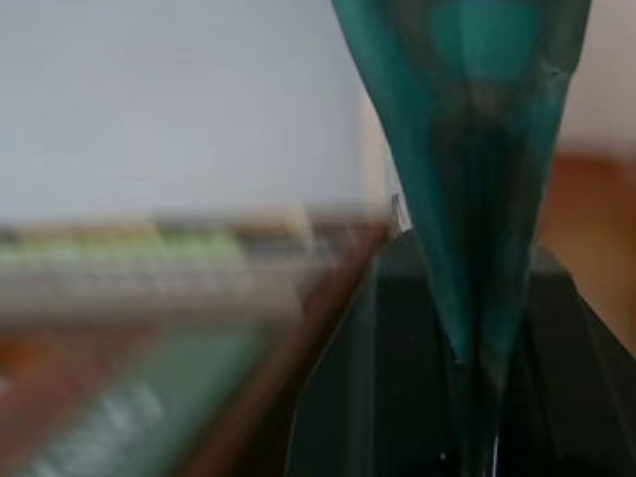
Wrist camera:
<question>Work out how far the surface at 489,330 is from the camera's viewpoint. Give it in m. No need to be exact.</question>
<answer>Close to 0.07 m.</answer>
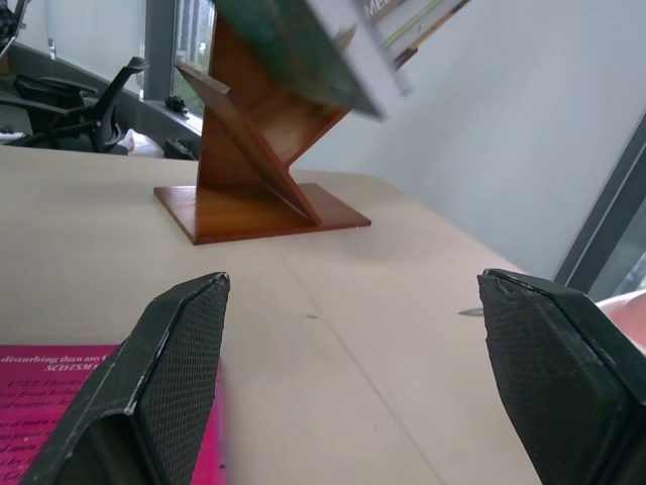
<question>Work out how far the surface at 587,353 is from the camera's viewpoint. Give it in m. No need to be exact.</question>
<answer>Close to 0.06 m.</answer>
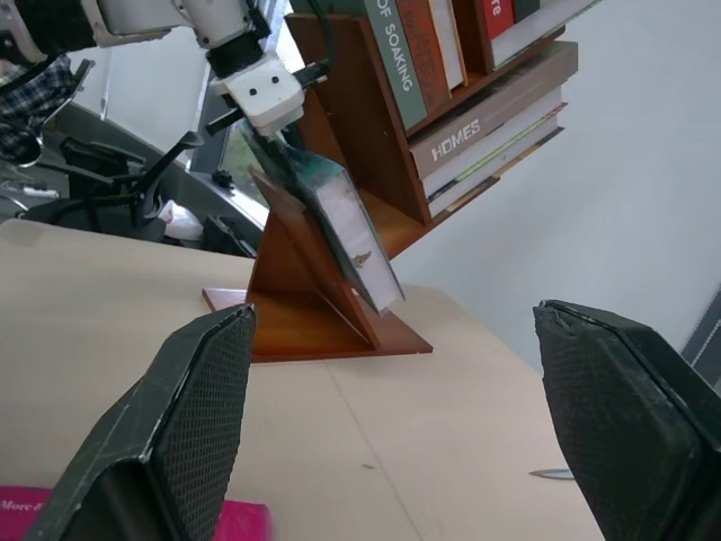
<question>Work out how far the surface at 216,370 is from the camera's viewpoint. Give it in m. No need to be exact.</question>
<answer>Close to 0.08 m.</answer>
